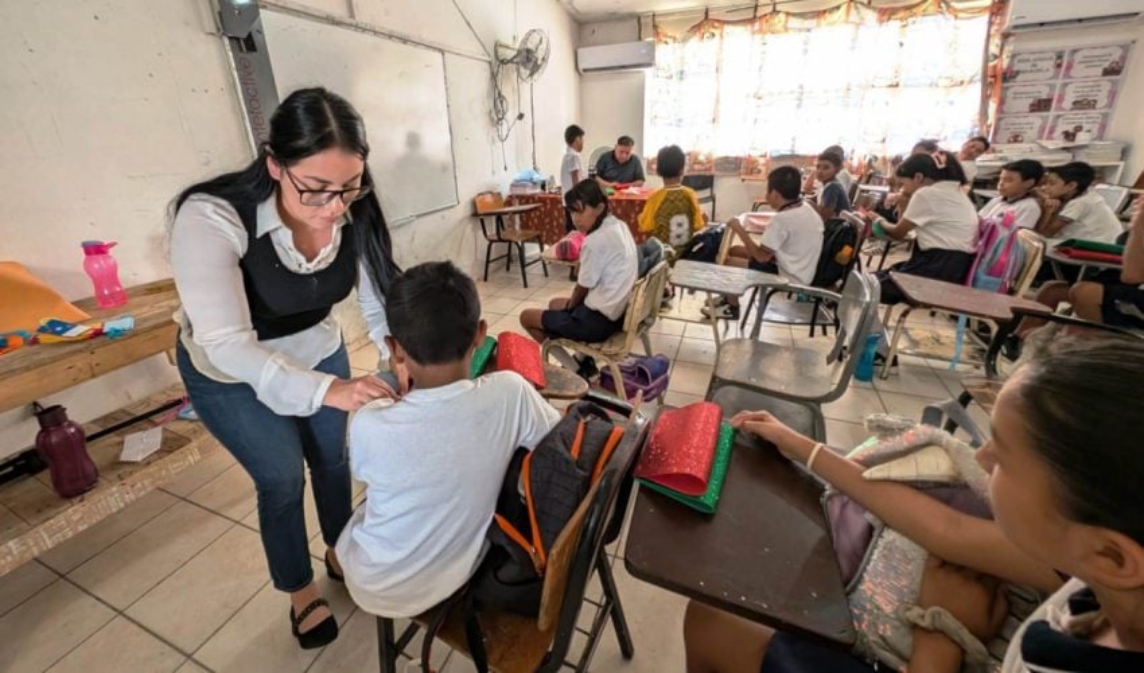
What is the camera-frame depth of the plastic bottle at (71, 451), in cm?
147.4
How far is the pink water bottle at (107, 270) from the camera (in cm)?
180.1
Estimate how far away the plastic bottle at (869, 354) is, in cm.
271.1
